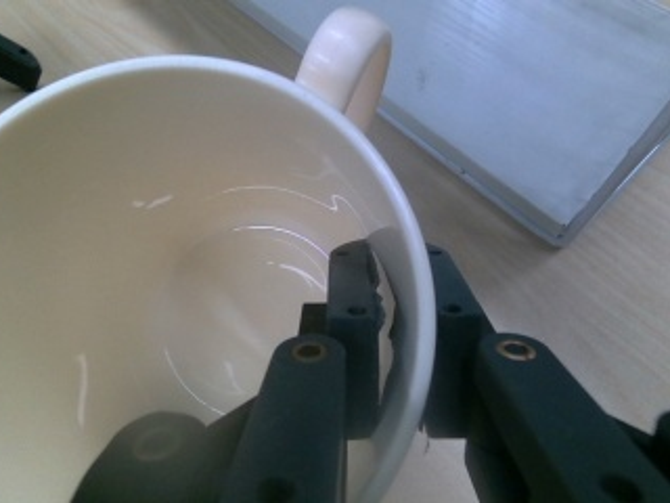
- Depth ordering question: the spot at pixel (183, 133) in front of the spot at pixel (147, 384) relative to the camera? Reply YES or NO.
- YES
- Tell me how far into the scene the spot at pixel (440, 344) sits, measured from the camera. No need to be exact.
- 8 centimetres
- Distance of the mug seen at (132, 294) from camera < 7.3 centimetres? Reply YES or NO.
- NO
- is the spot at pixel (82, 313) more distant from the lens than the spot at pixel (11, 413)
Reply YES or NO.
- YES
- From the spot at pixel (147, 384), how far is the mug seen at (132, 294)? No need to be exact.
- 3 centimetres
